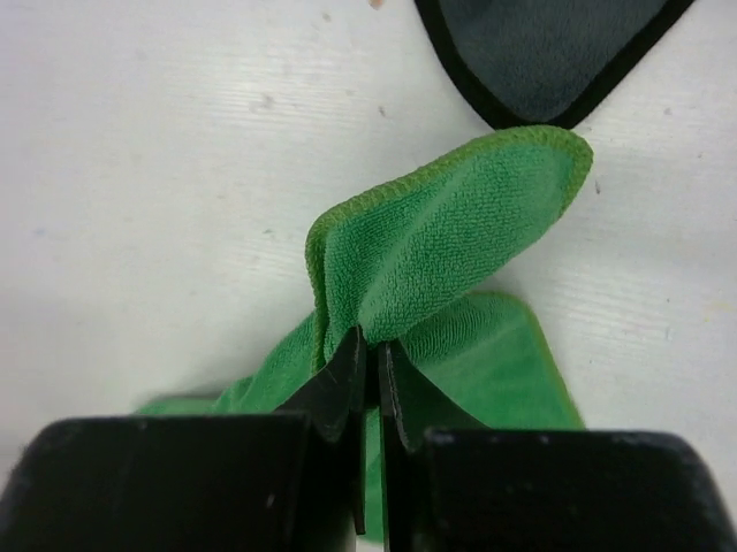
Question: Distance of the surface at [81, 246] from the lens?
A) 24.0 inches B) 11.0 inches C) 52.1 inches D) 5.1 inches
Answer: B

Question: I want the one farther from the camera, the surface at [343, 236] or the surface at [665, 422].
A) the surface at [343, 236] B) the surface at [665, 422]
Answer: B

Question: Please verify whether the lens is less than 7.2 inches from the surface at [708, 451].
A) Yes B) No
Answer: B

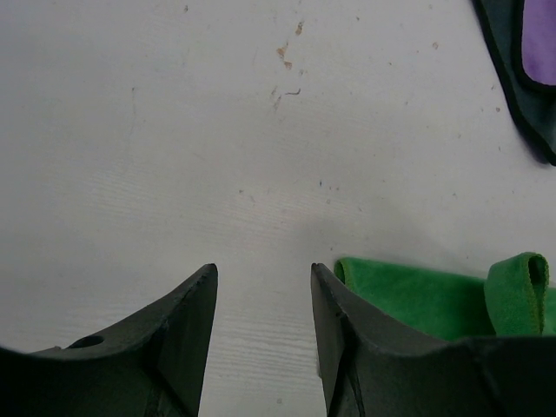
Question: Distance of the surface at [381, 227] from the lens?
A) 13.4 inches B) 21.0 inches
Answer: A

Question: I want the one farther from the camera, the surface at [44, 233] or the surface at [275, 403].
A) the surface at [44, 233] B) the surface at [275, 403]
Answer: B

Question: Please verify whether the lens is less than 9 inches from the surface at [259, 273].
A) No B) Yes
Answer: A

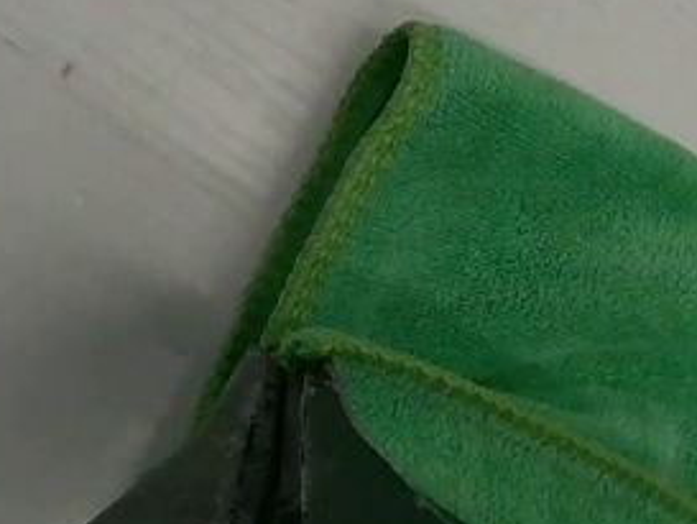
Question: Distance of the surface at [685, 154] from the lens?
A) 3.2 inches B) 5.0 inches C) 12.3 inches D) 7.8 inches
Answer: D

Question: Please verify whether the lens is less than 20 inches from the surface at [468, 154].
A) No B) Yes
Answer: B

